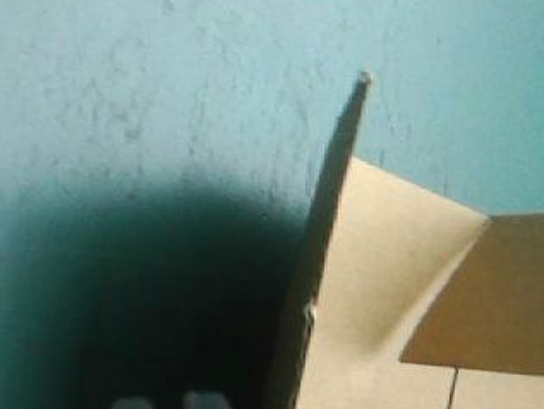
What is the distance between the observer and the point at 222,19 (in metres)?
0.337

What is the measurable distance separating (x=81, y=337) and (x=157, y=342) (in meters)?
0.031

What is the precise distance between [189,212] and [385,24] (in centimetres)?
15.6

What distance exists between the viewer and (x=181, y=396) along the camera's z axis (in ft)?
0.971

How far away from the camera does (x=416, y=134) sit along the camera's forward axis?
41.7 cm

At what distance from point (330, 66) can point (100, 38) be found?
0.397 feet

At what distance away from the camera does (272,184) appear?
1.128 feet

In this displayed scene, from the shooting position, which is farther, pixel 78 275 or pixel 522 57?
pixel 522 57

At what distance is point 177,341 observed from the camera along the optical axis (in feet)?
0.978

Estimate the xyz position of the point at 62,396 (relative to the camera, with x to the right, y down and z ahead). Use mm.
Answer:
(-66, 61, 262)

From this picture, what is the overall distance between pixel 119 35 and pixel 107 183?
0.054 meters

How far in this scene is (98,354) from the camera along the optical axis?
0.273 m

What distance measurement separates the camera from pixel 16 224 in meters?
0.259

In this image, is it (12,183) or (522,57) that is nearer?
(12,183)

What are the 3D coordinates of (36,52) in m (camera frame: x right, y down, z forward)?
(-0.077, -0.050, 0.274)

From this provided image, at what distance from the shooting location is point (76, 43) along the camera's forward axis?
0.286m

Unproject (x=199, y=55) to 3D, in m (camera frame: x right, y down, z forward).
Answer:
(-0.028, -0.057, 0.326)

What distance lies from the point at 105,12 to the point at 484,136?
234mm

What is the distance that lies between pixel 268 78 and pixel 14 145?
0.123 meters

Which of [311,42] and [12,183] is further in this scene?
[311,42]

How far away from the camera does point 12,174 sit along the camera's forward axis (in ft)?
0.857
